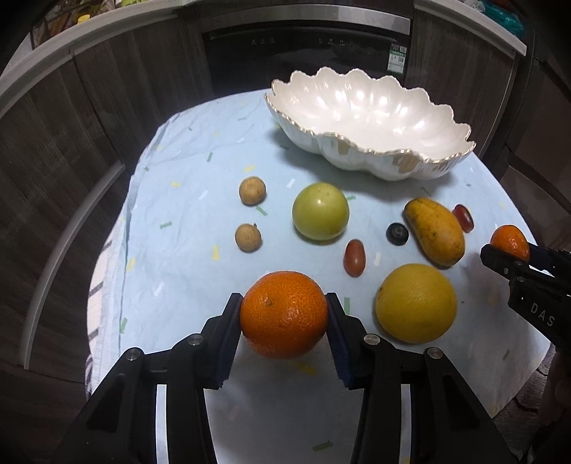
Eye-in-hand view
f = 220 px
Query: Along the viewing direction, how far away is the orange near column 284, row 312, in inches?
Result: ~4 inches.
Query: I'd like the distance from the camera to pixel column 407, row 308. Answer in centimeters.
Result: ~11 centimeters.
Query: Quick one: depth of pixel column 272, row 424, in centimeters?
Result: ~11 centimeters.
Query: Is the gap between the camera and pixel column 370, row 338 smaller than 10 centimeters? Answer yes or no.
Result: Yes.
